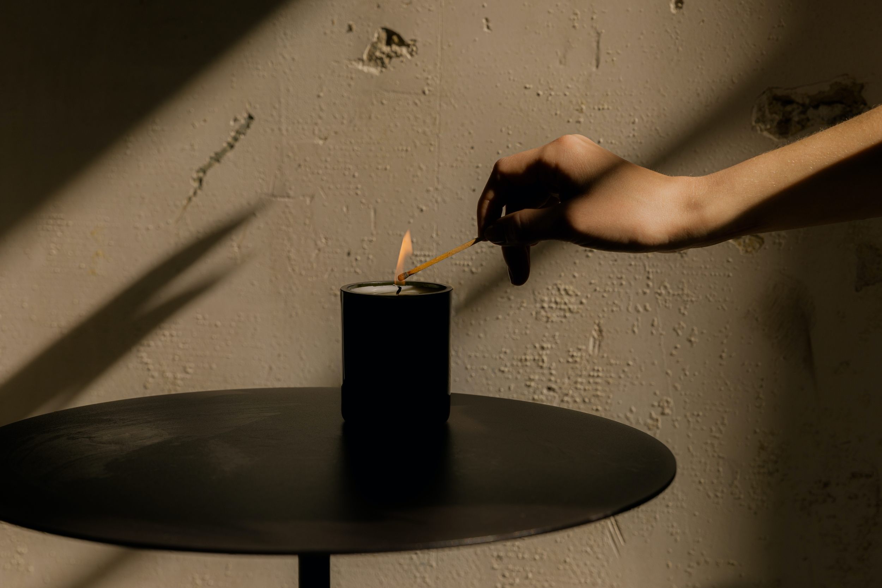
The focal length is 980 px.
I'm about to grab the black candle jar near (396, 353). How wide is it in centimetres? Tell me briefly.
7 cm wide.

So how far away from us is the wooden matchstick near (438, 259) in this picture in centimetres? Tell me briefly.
Depth: 66 cm.

